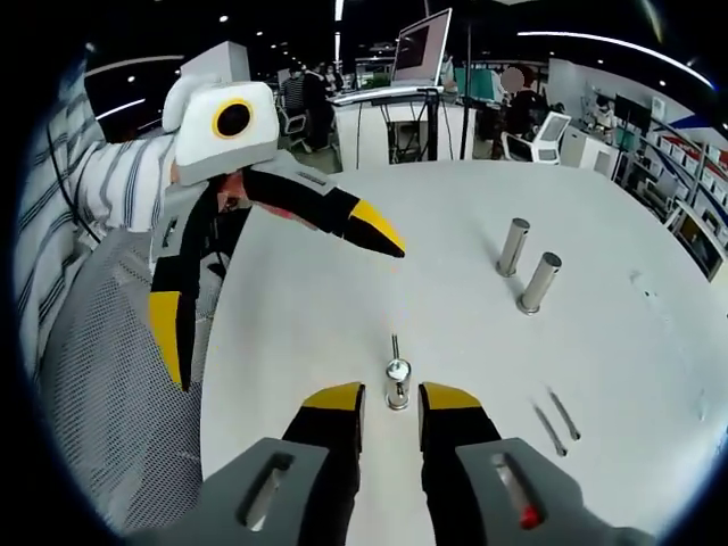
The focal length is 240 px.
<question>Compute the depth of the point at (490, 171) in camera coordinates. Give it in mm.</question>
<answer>461 millimetres</answer>
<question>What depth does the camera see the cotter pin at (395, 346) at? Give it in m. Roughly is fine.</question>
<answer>0.19 metres</answer>
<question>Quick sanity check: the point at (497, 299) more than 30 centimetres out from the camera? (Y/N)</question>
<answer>N</answer>
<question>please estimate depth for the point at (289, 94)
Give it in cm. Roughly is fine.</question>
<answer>265 centimetres</answer>
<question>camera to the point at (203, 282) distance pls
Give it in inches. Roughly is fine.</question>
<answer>10 inches</answer>
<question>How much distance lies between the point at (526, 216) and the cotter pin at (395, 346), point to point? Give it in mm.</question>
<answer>304 millimetres</answer>
